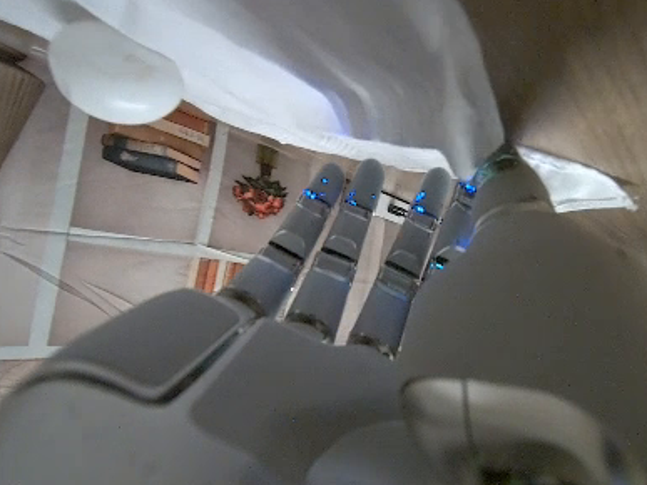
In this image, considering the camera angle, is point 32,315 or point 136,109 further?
point 32,315

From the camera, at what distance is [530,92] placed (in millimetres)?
92

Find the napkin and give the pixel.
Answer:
(295, 29)

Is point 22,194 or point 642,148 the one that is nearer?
point 642,148

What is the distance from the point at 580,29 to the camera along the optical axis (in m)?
0.063

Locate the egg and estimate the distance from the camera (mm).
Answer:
(112, 66), 188 mm

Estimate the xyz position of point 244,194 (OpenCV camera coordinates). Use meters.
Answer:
(-0.123, -0.071, 0.628)

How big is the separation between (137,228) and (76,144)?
0.116 meters

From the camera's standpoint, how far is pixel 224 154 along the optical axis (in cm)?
60.0

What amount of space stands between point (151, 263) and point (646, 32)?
59.9 centimetres

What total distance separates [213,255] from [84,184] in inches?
7.28

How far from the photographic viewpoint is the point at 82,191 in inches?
20.23

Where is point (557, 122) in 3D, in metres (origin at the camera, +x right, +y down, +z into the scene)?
(0.069, -0.033, 0.102)

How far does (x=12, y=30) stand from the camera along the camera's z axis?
17.52 inches

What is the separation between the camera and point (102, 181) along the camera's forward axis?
1.712 feet

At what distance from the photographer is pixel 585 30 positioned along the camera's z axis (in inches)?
2.48

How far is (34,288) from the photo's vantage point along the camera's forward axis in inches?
20.13

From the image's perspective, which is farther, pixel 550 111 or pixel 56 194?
pixel 56 194

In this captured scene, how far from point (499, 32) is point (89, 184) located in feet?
1.808
